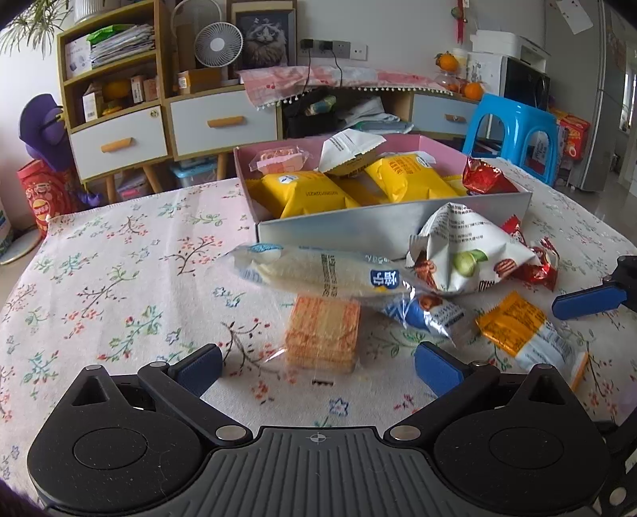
[request] Measure how far the spot at (159, 449) and the spot at (434, 119) are from each other. [inches]
[reply] A string stretched from the spot at (159, 449) to the spot at (434, 119) would measure 54 in.
[request] what is distance of the spot at (254, 418) to the camera
[inches]
[reply] The spot at (254, 418) is at a depth of 5 in.
[request] Say the depth of the spot at (223, 57). [inches]
[reply] In camera coordinates, the spot at (223, 57) has a depth of 32 in.
[request] Which is the more faraway one, the spot at (467, 328) or the spot at (159, 449)?
[reply] Of the spot at (467, 328) and the spot at (159, 449), the one with the larger depth is the spot at (467, 328).
[request] What distance separates the spot at (467, 328) from the spot at (223, 57) (inches)?
[reply] The estimated distance from the spot at (223, 57) to the spot at (467, 328) is 45 in.
[request] Please give distance of the spot at (254, 418) from the spot at (519, 325). [inches]
[reply] Between the spot at (254, 418) and the spot at (519, 325), the distance is 6 in.
[request] Looking at this photo, what's the depth of the spot at (434, 119) (inches)?
[reply] Looking through the camera, the spot at (434, 119) is about 43 in away.
